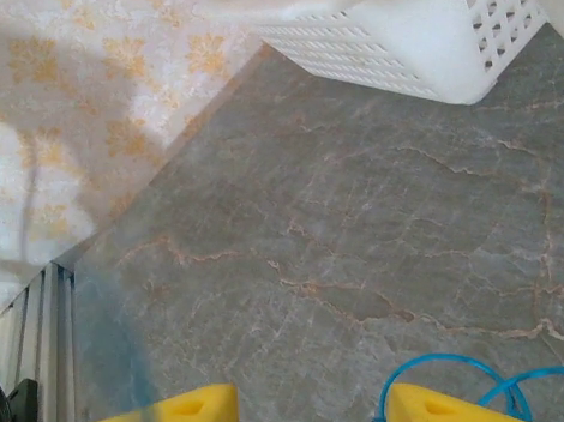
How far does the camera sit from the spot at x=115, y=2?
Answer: About 536 millimeters
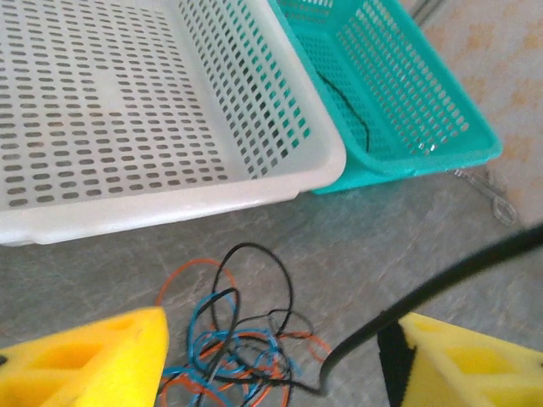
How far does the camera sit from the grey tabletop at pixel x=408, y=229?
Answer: About 409 millimeters
